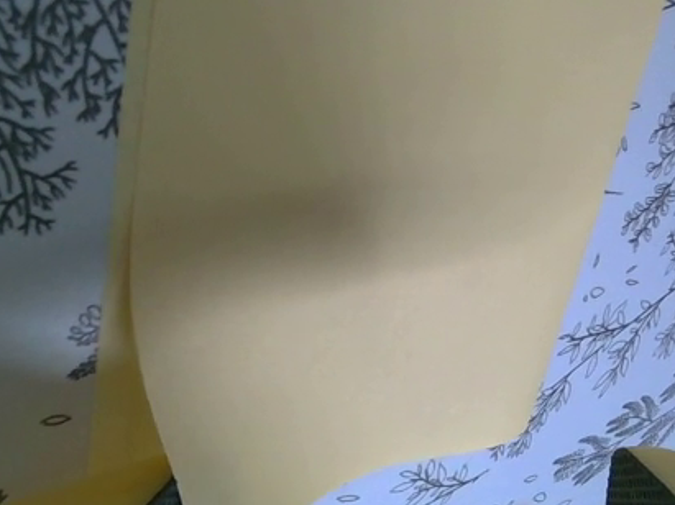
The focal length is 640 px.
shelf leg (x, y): Not visible
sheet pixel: 393,146
